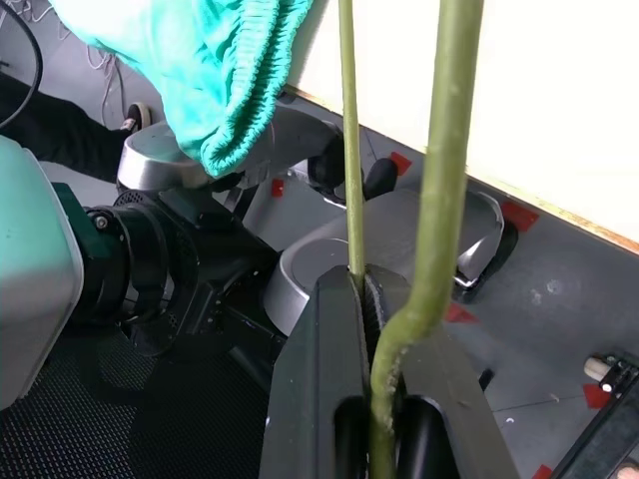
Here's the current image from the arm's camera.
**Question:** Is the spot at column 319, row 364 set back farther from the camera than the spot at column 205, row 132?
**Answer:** nope

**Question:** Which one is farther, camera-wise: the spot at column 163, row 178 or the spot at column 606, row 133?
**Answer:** spot at column 163, row 178

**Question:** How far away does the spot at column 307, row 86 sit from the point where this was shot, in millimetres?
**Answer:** 174

